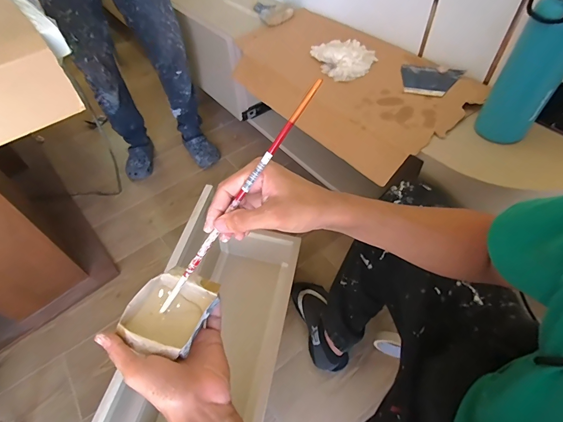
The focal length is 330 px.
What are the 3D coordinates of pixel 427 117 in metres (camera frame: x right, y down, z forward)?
(0.307, -0.198, 0.705)

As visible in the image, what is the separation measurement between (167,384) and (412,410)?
1.151 feet

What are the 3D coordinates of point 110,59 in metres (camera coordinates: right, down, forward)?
(-0.554, -0.493, 1.037)

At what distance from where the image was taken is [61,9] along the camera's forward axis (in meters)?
0.867

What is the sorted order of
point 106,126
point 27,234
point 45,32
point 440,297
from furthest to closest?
1. point 106,126
2. point 27,234
3. point 440,297
4. point 45,32

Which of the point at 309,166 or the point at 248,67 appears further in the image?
the point at 309,166

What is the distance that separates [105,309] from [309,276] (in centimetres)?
66.3

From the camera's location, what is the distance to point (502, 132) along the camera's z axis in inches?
25.81

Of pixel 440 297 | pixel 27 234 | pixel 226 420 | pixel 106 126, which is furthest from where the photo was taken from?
pixel 106 126

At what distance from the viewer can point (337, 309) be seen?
2.534ft

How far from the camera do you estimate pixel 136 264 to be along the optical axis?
110.3 cm

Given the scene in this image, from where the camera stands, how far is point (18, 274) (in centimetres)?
87.6

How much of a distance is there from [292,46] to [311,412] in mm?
959

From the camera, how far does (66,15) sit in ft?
2.872

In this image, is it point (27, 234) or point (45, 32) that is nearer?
point (45, 32)

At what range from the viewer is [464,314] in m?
0.564

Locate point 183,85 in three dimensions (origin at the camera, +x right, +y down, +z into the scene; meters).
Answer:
(-0.358, -0.461, 1.183)

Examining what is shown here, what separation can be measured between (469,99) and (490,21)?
0.184 m

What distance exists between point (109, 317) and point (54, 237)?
1.009 ft

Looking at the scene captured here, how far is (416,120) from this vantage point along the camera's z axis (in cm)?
69.9

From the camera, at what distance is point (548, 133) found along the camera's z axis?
666 mm

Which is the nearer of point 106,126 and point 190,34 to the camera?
point 190,34

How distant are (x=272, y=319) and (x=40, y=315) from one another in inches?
27.88
